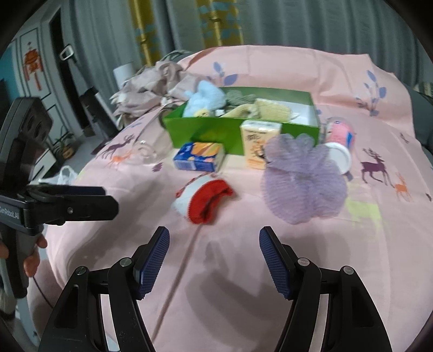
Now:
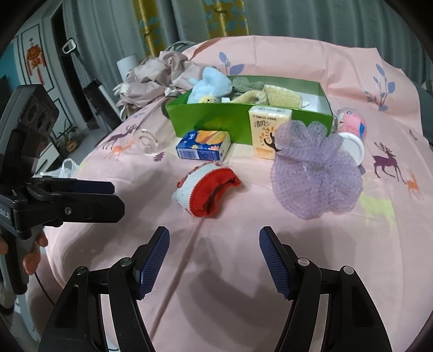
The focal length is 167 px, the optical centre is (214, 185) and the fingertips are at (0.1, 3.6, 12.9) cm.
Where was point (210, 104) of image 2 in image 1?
[205, 117]
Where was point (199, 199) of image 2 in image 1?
[196, 207]
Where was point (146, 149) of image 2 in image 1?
[144, 159]
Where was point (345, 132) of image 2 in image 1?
[332, 141]
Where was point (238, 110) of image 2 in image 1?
[231, 123]
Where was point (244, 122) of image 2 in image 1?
[237, 134]
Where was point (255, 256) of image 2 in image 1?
[248, 259]
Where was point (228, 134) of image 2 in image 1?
[222, 145]
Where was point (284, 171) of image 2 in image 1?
[273, 181]
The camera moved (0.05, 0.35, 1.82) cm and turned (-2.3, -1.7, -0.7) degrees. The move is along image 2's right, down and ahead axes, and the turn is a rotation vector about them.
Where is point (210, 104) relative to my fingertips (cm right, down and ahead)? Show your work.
In image 1: (205, 117)
Lens distortion: small
With the camera's turn undone = (205, 117) rotated by (2.3, 1.7, 0.7) degrees = (211, 109)
Shift in y = 109 - 104 = 5 px, too small to triangulate
Depth by eye ~ 22.7 cm
Right of the camera ~ -0.7 cm
Down from the camera ~ -12.0 cm
Offset = (right, down, depth) - fingertips = (-0.7, -12.0, 22.7) - (0.1, 3.6, 12.9) = (-0.8, -15.6, 9.8) cm
Between the fingers? no
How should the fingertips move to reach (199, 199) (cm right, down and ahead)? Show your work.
In image 1: (196, 207)
Lens distortion: small
With the camera's turn undone = (196, 207) rotated by (2.3, 1.7, 0.7) degrees = (201, 200)
Shift in x = 201 - 199 = 2 px, too small to triangulate
Depth by eye ~ 15.9 cm
Right of the camera = (x - centre x) * depth / focal length = (199 - 214) * 15.9 / 167 = -1.4 cm
Down from the camera = (y - centre y) * depth / focal length = (199 - 185) * 15.9 / 167 = 1.3 cm
Offset = (right, down, depth) - fingertips = (-1.4, 1.3, 15.9) - (0.1, 3.6, 12.9) = (-1.5, -2.3, 3.0) cm
Between the fingers? no
